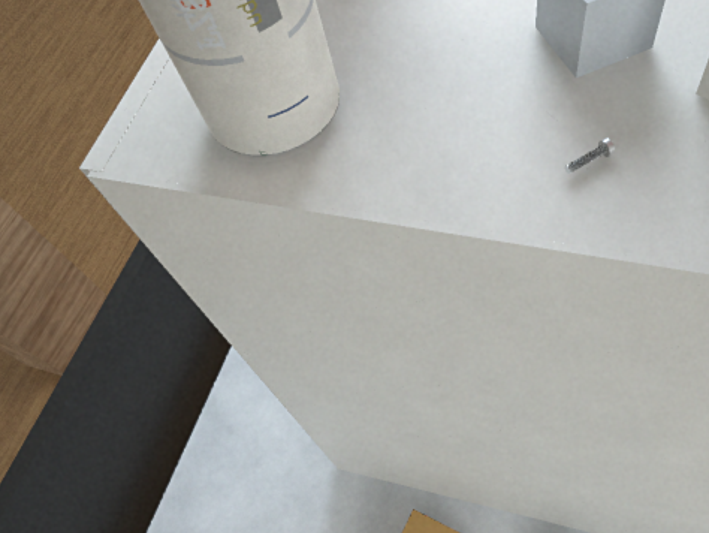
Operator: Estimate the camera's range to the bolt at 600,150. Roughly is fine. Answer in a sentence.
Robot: The depth of the bolt at 600,150 is 271 mm.
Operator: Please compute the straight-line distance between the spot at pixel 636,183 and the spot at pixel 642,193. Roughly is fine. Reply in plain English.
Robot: Straight-line distance, the spot at pixel 636,183 to the spot at pixel 642,193: 6 mm.
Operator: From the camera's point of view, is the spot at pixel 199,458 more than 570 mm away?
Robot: yes
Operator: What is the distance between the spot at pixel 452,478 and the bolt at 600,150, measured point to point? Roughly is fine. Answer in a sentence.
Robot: A straight line from the spot at pixel 452,478 to the bolt at 600,150 would be 491 mm long.
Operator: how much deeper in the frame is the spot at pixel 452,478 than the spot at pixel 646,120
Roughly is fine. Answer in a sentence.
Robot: The offset in depth of the spot at pixel 452,478 relative to the spot at pixel 646,120 is 396 mm.
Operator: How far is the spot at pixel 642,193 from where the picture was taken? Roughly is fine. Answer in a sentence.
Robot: From where the picture was taken, the spot at pixel 642,193 is about 263 mm away.
